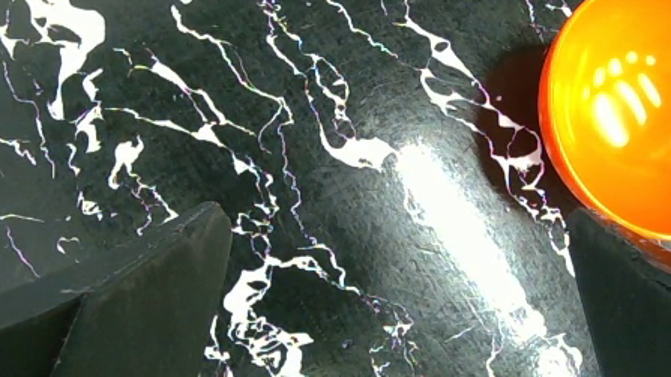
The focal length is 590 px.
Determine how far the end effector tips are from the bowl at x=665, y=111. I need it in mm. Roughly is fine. about 178 millimetres
